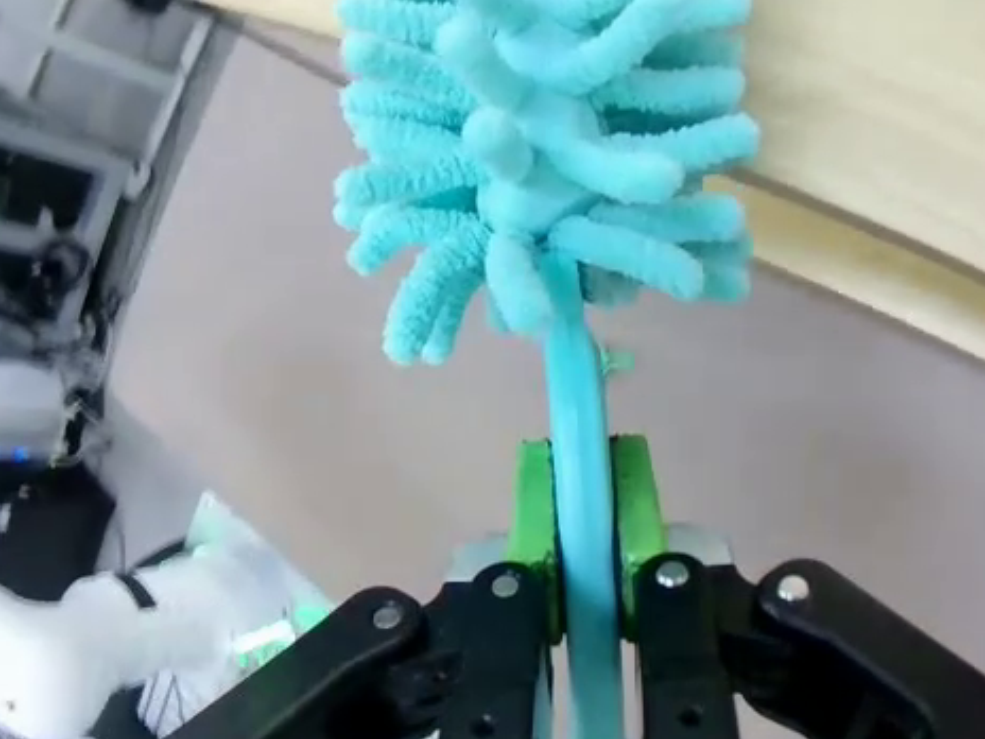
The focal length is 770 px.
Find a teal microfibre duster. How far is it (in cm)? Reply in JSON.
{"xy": [544, 13], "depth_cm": 12.0}
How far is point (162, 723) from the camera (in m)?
0.833
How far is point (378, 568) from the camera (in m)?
0.568
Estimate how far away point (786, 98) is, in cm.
15.3
